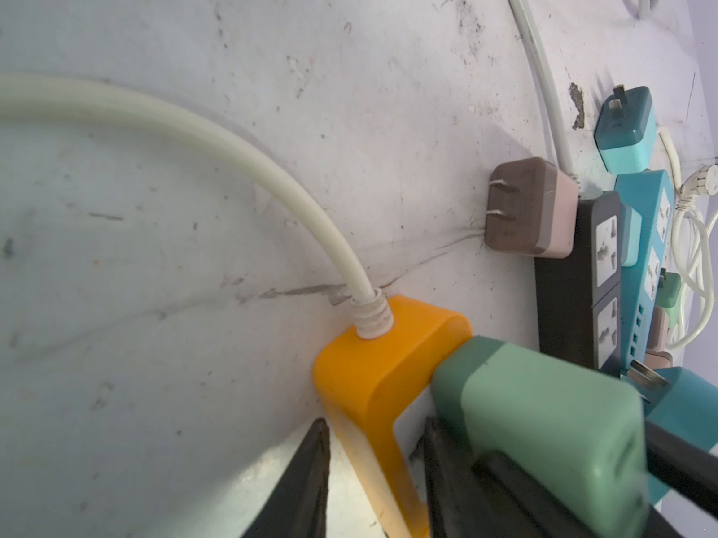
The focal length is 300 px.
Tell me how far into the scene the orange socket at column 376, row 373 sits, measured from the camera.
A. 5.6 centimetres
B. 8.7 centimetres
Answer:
B
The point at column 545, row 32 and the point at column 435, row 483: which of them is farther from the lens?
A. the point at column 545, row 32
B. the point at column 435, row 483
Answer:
A
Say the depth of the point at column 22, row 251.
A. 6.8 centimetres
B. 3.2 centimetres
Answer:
A
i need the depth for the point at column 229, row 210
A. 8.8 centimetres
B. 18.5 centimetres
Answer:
A
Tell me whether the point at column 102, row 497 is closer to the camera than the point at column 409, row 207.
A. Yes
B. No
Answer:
A
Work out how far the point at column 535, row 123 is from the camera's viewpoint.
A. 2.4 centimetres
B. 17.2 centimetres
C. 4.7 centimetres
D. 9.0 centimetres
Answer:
B
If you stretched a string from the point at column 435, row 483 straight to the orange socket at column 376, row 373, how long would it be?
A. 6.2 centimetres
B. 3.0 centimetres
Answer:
B
